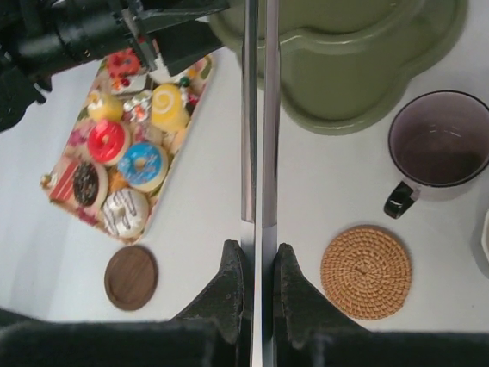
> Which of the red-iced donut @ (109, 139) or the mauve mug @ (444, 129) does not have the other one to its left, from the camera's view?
The red-iced donut
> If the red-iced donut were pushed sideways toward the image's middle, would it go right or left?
Right
